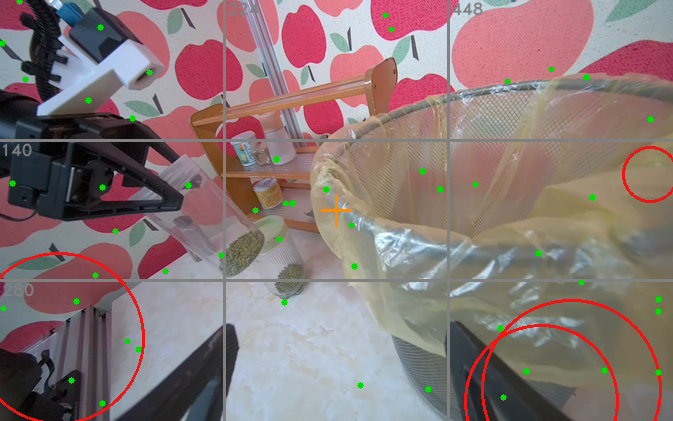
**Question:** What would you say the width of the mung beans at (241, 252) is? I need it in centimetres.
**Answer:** 3.1 cm

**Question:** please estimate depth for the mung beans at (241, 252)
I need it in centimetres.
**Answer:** 25.4 cm

